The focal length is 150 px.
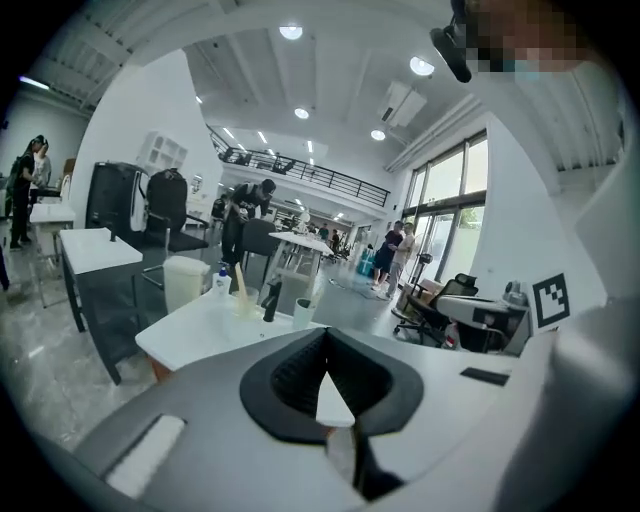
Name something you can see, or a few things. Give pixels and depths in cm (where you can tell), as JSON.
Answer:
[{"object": "tap", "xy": [271, 299], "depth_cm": 50.7}, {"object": "clear cup", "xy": [243, 301]}]

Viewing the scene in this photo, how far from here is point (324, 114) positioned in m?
4.61

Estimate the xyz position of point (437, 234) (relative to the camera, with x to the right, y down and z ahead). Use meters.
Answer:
(2.903, -0.501, 3.242)

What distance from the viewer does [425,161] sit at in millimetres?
4021

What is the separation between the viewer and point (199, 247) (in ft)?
4.02

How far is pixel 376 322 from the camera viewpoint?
5.959ft

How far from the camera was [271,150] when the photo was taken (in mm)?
5933

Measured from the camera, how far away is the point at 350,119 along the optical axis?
445.4 cm

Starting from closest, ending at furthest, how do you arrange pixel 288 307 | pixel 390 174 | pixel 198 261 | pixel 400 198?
1. pixel 198 261
2. pixel 288 307
3. pixel 400 198
4. pixel 390 174

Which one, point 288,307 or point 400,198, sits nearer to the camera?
point 288,307

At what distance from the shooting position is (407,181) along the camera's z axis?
188.59 inches

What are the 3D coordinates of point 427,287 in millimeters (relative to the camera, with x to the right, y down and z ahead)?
(2107, 665, 2626)

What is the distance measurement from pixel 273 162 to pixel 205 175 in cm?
326.7

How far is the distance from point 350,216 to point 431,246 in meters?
3.93

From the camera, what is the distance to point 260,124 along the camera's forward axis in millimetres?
4998

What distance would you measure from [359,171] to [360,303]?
5484 mm

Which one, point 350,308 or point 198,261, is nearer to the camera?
point 198,261

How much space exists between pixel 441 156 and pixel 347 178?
11.536 ft
